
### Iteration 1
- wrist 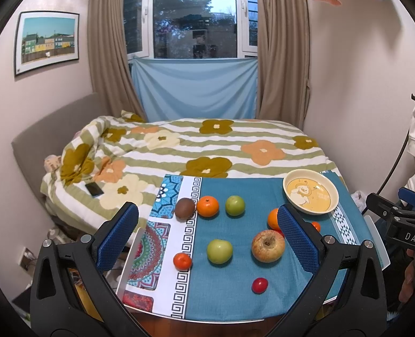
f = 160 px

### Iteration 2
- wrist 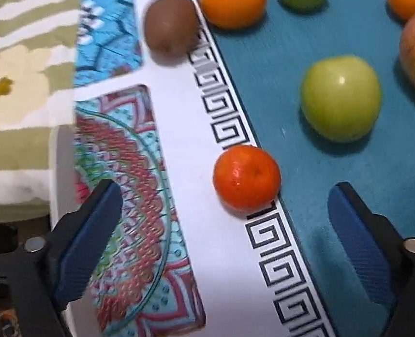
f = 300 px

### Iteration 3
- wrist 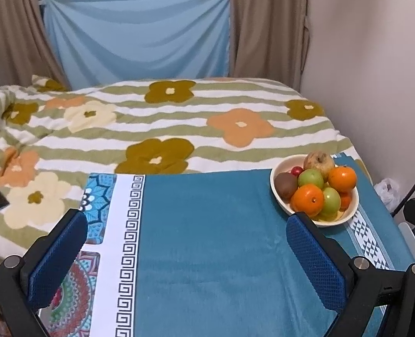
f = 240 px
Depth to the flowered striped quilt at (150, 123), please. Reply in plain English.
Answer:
That's 999 millimetres.
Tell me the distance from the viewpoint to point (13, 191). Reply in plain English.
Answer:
Point (13, 191) sits about 645 millimetres away.
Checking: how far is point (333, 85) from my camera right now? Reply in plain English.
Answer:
I'd estimate 1183 millimetres.
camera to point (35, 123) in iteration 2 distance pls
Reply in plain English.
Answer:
453 millimetres or so.
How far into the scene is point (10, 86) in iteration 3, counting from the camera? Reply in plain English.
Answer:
Roughly 1030 millimetres.
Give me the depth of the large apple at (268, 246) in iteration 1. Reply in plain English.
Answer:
Around 288 millimetres.
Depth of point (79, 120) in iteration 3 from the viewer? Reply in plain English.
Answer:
The camera is 967 millimetres from point (79, 120) in iteration 3.
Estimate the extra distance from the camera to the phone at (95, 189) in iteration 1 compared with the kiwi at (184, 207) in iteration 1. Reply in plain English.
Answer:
338 millimetres farther.
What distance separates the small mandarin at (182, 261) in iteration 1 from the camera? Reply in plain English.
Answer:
The small mandarin at (182, 261) in iteration 1 sits about 291 millimetres away.
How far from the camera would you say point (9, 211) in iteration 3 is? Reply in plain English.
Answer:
Point (9, 211) in iteration 3 sits about 565 millimetres away.
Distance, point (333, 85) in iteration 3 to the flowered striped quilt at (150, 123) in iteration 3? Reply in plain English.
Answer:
Just about 1044 millimetres.
